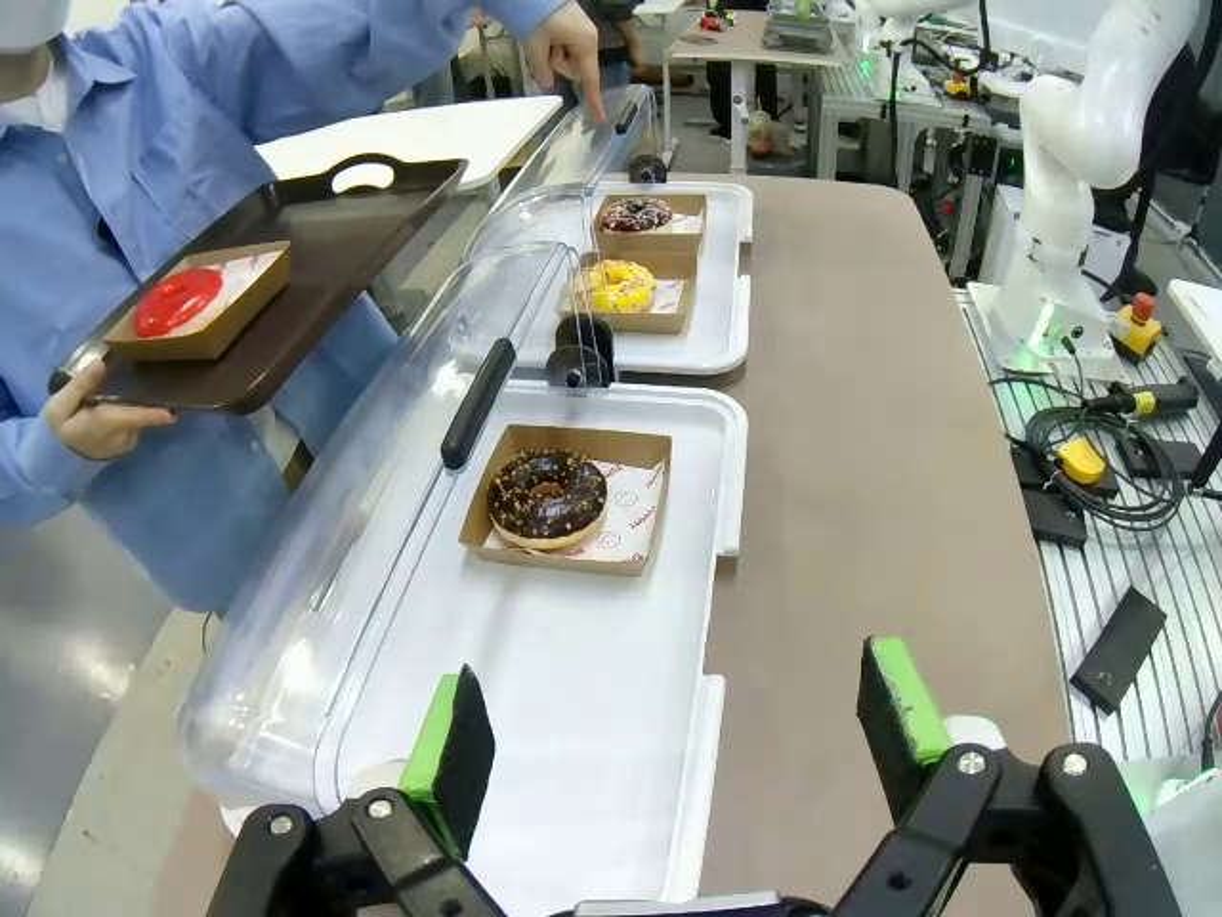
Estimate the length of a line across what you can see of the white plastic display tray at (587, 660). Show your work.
True size ≈ 23.4 cm
Endpoints: (370, 629), (701, 662)
Size in the image = √((701 − 370)² + (662 − 629)²) = 333 px
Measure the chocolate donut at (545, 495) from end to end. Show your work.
True size ≈ 9.5 cm
Endpoints: (487, 500), (606, 500)
Size in the image = 606 − 487 = 119 px
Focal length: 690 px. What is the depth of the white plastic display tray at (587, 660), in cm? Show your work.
Distance from the camera = focal length × true size ÷ size in the image = 690 × 23.4 ÷ 333 = 48.5 cm
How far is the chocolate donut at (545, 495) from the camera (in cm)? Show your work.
Distance from the camera = focal length × true size ÷ size in the image = 690 × 9.5 ÷ 119 = 55.1 cm
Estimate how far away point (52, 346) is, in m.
0.42
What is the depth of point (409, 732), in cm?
41.3
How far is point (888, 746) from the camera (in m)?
0.11
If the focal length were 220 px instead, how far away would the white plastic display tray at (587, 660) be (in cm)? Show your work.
Distance from the camera = focal length × true size ÷ size in the image = 220 × 23.4 ÷ 333 = 15.5 cm
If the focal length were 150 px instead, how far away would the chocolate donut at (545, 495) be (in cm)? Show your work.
Distance from the camera = focal length × true size ÷ size in the image = 150 × 9.5 ÷ 119 = 12.0 cm
